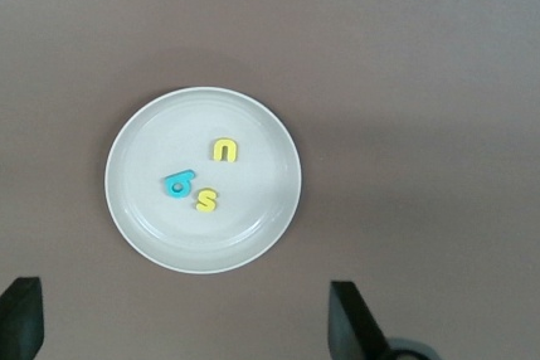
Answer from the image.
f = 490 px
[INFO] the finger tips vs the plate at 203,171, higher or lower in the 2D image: lower
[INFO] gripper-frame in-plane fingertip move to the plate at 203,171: left by 6 millimeters, then down by 41 millimeters
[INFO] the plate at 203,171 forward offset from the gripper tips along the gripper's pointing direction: 344 millimeters
